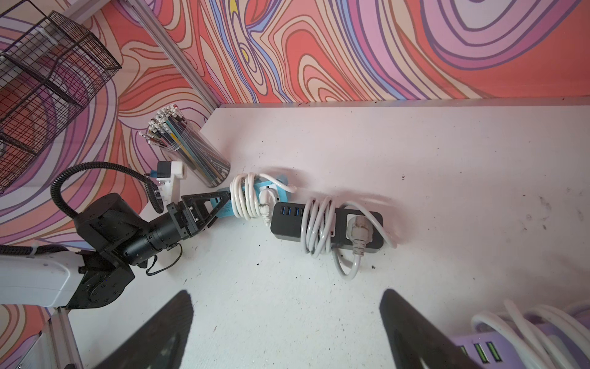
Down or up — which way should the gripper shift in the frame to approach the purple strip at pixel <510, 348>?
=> Down
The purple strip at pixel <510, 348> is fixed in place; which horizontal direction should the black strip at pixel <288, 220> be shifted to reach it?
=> Right
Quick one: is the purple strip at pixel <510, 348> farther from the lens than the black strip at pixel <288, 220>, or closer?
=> Closer
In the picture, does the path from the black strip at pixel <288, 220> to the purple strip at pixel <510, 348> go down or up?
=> Down
